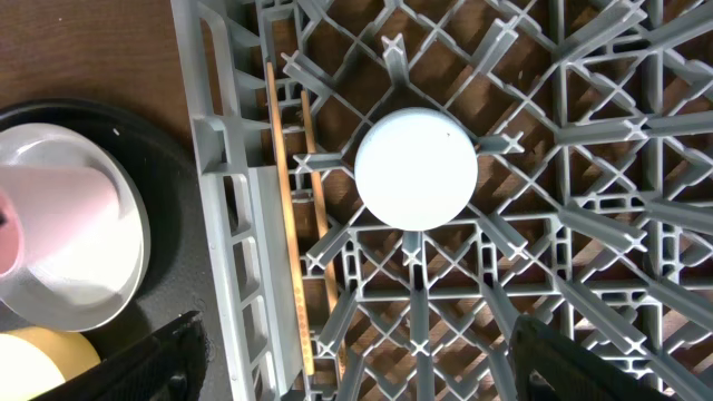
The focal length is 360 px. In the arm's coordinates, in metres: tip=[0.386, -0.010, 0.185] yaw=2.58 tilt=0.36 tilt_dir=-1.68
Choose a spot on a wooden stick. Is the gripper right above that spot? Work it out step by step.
Wooden stick: at (279, 138)
Spot straight below the gripper: (393, 223)
Offset right in the picture ≈ -0.085 m
Offset up in the picture ≈ 0.061 m
Picture right, in the arm's axes = (cos(yaw), sin(yaw)) = (cos(2.58), sin(2.58)) = (-0.846, 0.533)
Picture up, in the arm's axes = (-sin(yaw), cos(yaw)) = (-0.533, -0.846)
Move = offset right × picture right + offset up × picture up = -0.085 × (-0.846, 0.533) + 0.061 × (-0.533, -0.846) = (0.039, -0.097) m
Target = tip + move = (0.386, -0.010) + (0.039, -0.097) = (0.425, -0.107) m
Length of the move = √(0.039² + (-0.097)²) = 0.105 m
Lined up (within 0.02 m)? 0.105 ≥ 0.02, so no
